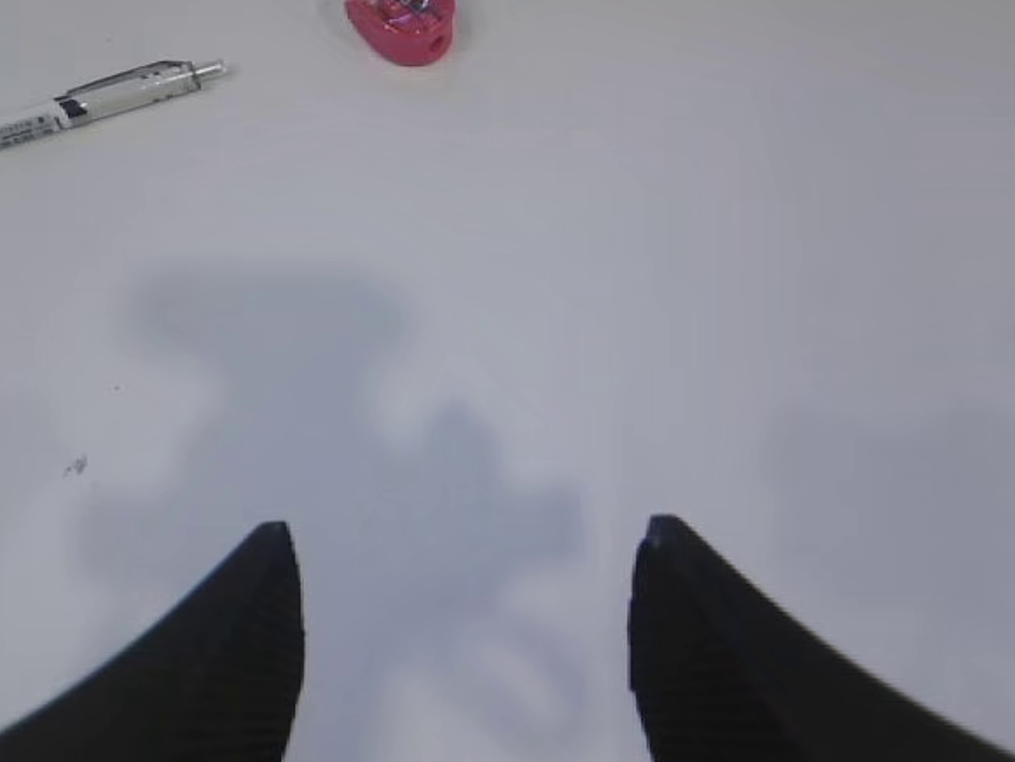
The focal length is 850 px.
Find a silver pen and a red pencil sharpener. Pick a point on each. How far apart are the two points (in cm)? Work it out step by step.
Silver pen: at (161, 81), depth ≈ 32.8 cm
Red pencil sharpener: at (402, 13), depth ≈ 33.4 cm
Difference across the image ≈ 9.5 cm
Depth difference = 33.4 − 32.8 = 0.6 cm
Straight-line distance = √(difference across the image² + depth difference²) = √(9.5² + 0.6²) = 9.5 cm
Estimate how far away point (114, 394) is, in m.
0.302
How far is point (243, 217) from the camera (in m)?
0.324
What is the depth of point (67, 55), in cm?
33.8
